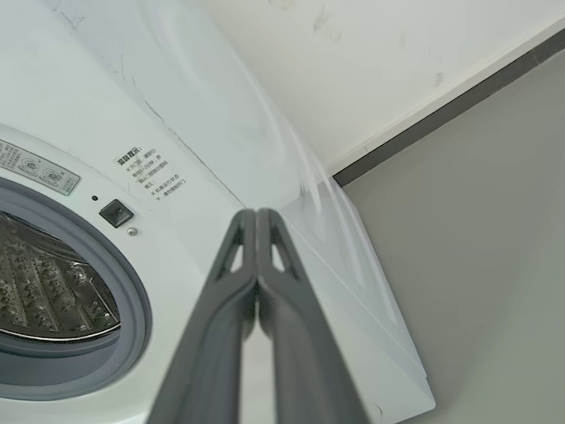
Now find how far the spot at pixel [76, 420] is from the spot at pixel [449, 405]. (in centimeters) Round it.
about 50 cm
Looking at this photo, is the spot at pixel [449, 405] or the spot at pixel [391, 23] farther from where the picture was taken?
the spot at pixel [391, 23]
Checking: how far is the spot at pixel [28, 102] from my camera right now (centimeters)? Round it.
about 26 cm
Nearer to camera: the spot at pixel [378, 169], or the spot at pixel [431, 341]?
the spot at pixel [431, 341]
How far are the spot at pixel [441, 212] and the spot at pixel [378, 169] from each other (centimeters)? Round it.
about 25 cm
